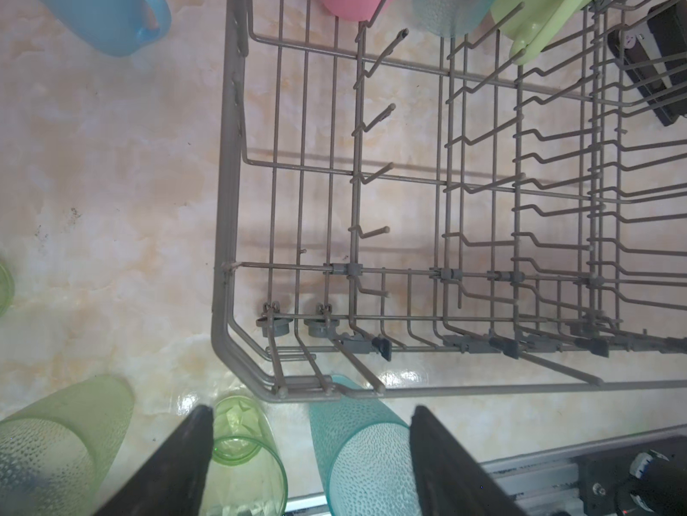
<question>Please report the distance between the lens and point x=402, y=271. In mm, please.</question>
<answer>Its depth is about 325 millimeters.</answer>
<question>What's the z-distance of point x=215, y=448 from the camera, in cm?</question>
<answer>Depth: 27.1 centimeters.</answer>
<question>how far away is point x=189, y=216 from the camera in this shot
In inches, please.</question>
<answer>10.5 inches or so.</answer>
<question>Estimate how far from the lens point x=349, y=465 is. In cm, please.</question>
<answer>19.7 centimeters or so.</answer>
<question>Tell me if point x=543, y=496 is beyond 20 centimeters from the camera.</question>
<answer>Yes</answer>
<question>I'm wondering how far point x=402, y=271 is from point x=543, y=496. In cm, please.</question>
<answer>Just about 33.7 centimeters.</answer>
